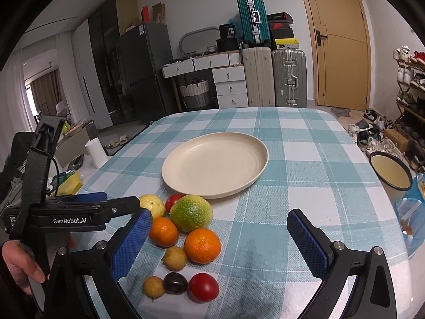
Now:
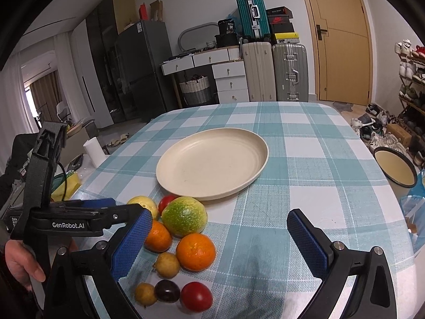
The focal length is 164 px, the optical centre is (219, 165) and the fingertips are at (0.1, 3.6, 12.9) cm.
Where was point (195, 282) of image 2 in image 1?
[202, 273]
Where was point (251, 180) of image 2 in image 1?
[252, 181]
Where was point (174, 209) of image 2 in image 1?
[183, 205]
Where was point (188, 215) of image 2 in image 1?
[195, 211]
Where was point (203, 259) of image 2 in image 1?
[210, 251]
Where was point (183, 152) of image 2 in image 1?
[186, 154]
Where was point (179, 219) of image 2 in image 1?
[188, 215]
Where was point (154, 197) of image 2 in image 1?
[160, 196]
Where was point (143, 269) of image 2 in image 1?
[151, 263]
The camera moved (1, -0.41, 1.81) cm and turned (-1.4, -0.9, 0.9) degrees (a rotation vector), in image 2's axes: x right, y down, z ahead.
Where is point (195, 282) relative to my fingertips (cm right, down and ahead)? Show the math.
In image 1: (202, 273)
Lens distortion: too large to triangulate
Depth ≈ 12.6 cm
Right of the camera ≈ -2.3 cm
Down from the camera ≈ 11.1 cm
Offset = (right, down, depth) − fingertips = (-2.3, 11.1, 12.6) − (0.1, 3.6, 12.9) = (-2.4, 7.5, -0.3) cm
Would closing now pinch that exact spot? no
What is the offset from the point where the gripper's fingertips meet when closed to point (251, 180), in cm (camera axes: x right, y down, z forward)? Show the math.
In image 1: (252, 181)
Lens distortion: small
Without the rotation = (252, 181) rotated by (1.4, 0.9, -0.9) degrees = (255, 176)
Parallax in x = 255 − 251 = 4 px, too small to triangulate
Depth ≈ 22.8 cm
Right of the camera = (x − centre x) × depth ÷ focal length = (251 − 219) × 22.8 ÷ 164 = 4.4 cm
Down from the camera = (y − centre y) × depth ÷ focal length = (180 − 165) × 22.8 ÷ 164 = 2.1 cm
Offset = (right, down, depth) − fingertips = (4.4, 2.1, 22.8) − (0.1, 3.6, 12.9) = (4.3, -1.5, 9.9) cm
Would closing now pinch that exact spot? no
